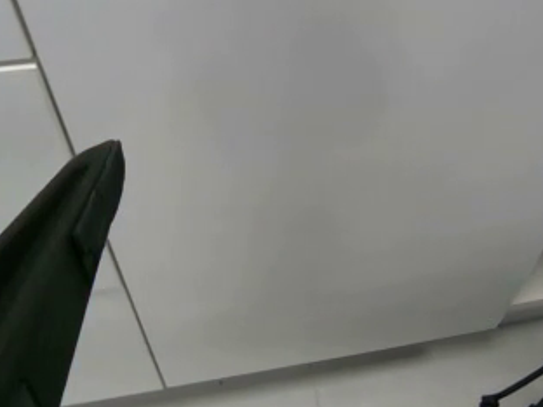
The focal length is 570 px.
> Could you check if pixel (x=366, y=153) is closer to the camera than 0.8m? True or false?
true
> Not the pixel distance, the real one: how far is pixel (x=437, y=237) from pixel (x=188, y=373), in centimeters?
roughly 28.9cm
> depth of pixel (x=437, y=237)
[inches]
roughly 19.2in
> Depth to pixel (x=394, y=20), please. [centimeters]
roughly 30.9cm
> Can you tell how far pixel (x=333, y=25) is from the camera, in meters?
roughly 0.305m
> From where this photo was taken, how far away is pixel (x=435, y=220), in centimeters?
roughly 46.5cm
